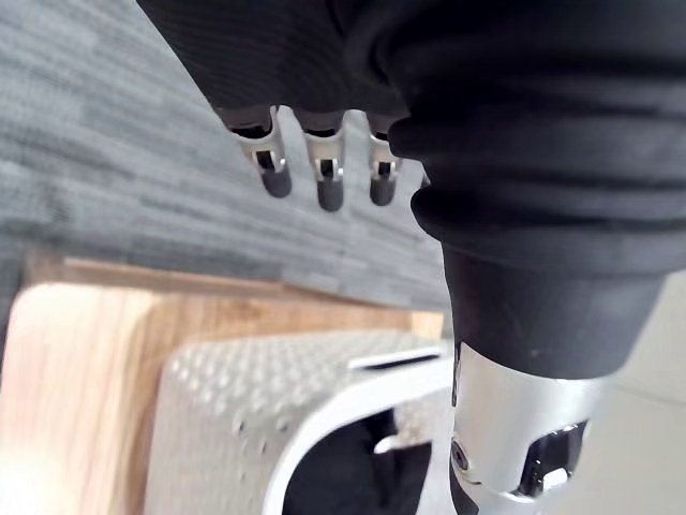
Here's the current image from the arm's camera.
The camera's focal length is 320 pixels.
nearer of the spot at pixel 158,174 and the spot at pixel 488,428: the spot at pixel 488,428
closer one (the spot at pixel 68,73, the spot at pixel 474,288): the spot at pixel 474,288
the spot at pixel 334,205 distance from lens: 200 millimeters
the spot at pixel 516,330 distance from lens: 60 millimeters
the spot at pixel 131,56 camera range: 517 millimeters
